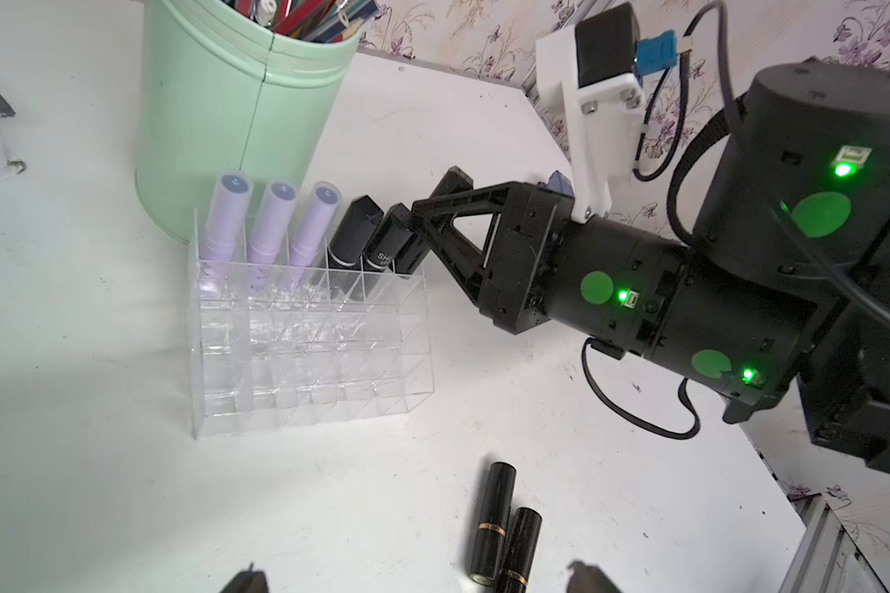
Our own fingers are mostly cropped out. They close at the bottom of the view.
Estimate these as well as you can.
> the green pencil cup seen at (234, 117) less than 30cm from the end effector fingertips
yes
